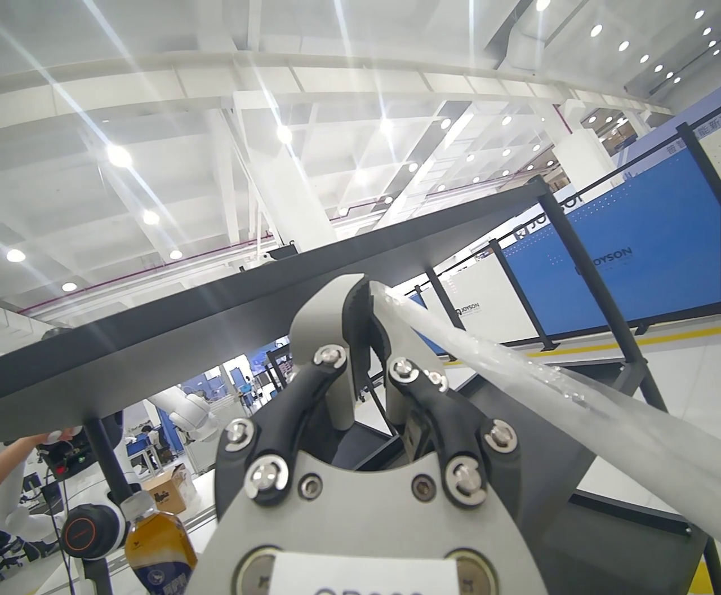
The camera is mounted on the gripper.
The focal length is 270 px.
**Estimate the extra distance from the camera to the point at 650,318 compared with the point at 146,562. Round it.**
Around 5 feet, I think.

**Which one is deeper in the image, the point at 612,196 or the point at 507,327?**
The point at 507,327, I'd say.

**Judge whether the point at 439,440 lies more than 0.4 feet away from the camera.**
no

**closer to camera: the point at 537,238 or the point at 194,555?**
Looks like the point at 194,555.

